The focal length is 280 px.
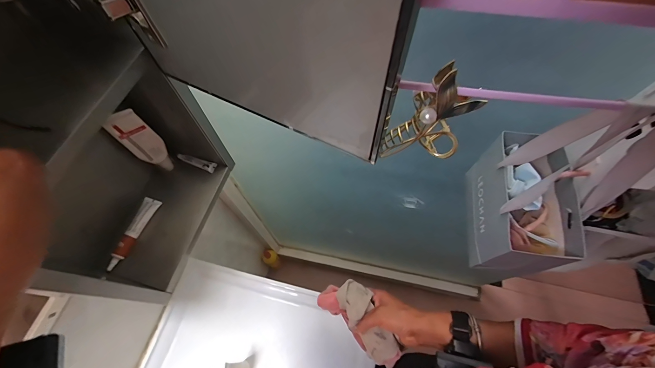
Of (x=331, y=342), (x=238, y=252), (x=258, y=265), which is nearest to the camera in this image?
(x=331, y=342)

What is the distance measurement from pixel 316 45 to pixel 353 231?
0.587m

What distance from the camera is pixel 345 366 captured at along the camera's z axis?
586 millimetres

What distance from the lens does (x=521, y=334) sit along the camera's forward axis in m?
0.362

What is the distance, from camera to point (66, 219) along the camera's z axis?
37.6 cm

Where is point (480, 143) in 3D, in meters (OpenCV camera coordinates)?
(0.209, -0.056, 0.386)

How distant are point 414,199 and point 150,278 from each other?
487 millimetres

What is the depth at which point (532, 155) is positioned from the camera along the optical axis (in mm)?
299

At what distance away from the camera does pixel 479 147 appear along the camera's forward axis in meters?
0.398

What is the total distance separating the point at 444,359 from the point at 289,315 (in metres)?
0.357

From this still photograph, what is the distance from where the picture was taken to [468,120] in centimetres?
35.0

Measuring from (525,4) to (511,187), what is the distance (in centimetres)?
26.0

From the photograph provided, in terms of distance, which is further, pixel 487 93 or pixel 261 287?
pixel 261 287

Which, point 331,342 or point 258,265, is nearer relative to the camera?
point 331,342

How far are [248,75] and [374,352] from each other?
1.642 feet

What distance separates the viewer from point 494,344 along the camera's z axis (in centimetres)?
37.2

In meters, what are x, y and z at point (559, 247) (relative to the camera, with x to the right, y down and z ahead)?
(0.267, 0.073, 0.325)

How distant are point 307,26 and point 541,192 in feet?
1.169

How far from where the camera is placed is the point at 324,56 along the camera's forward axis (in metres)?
0.425

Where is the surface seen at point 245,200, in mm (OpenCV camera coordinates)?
(-240, 50, 830)

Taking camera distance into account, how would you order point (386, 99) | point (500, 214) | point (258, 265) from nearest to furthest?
point (386, 99) → point (500, 214) → point (258, 265)

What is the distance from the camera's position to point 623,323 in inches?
44.09

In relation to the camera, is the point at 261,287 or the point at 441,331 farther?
the point at 261,287
